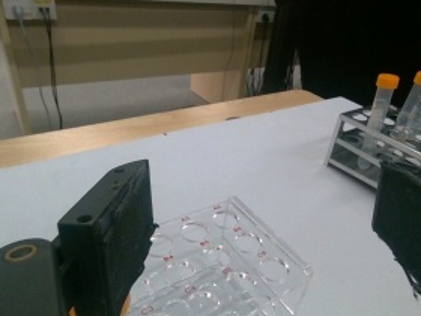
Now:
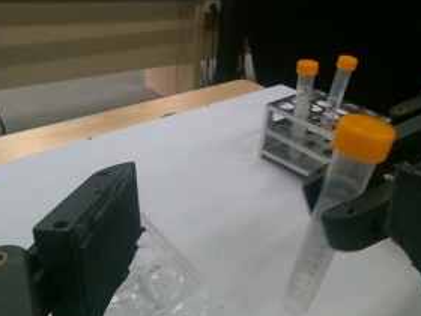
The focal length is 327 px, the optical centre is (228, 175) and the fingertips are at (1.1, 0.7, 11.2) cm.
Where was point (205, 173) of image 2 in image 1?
[273, 176]
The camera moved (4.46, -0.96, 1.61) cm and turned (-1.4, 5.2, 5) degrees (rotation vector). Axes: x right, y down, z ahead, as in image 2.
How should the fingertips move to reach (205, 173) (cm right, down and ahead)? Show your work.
Same point in image 1: (273, 176)
Lens distortion: small
Corrected for the turn = (273, 176) rotated by (1.4, -5.2, -5) degrees = (243, 165)
Disparity in x = 243 - 205 = 38 px
Pixels from centre = 243 - 228 = 15 px
Depth = (focal length · move right - pixels from centre · move ahead) / disparity = (327 · 4.46 - 15 · 1.61) / 38 = (1458.42 - 24.15) / 38 = 1434.27 / 38 = 37.7 cm
Right of the camera = (x - centre x) · depth / focal length = (205 - 228) · 37.7 / 327 = -2.7 cm
Down from the camera = (y - centre y) · depth / focal length = (173 - 175) · 37.7 / 327 = -0.2 cm
From the fingertips = (right, down, depth) - fingertips = (-2.7, -0.2, 37.7) - (1.1, 0.7, 11.2) = (-3.8, -0.9, 26.5) cm
Is that point where the fingertips would close? no
